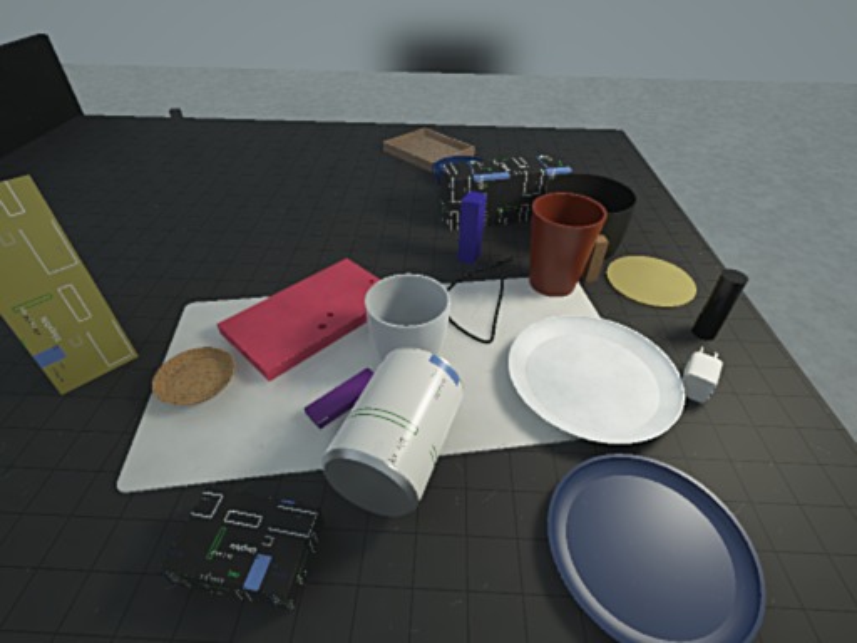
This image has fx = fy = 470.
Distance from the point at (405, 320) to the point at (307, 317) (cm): 10.4 centimeters
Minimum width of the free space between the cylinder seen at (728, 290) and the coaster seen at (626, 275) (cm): 3.1 centimeters
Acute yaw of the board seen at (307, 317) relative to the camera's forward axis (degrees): 44°
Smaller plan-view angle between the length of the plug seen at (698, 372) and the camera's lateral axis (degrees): 56°
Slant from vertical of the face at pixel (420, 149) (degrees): 84°
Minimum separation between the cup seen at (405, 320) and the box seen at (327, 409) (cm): 1.9 centimeters
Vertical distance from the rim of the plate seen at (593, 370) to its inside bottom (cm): 1.1 centimeters
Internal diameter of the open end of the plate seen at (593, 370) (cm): 15.6 centimeters
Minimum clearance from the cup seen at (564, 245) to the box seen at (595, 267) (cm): 0.8 centimeters
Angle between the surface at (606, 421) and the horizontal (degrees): 0°
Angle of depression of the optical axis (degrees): 42°
